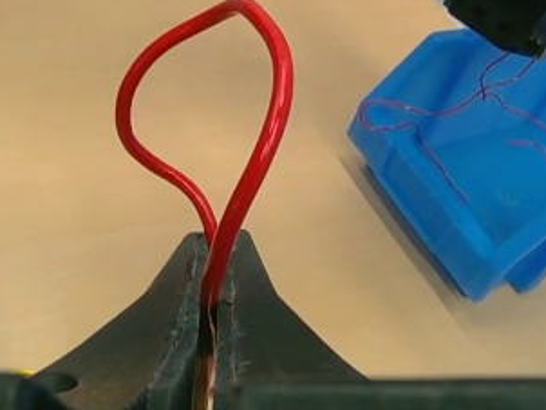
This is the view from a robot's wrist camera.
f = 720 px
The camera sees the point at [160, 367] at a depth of 8.0 centimetres.
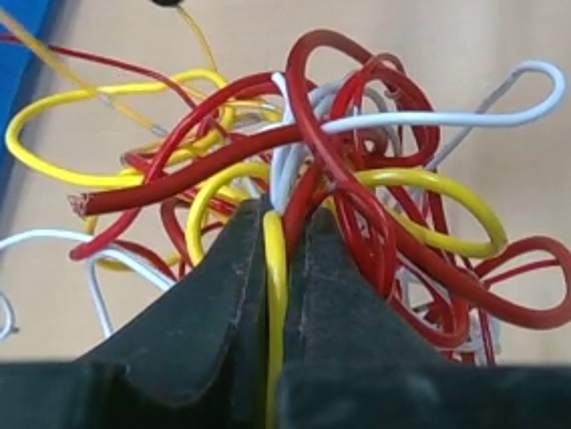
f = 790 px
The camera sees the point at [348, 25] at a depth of 36.2 centimetres.
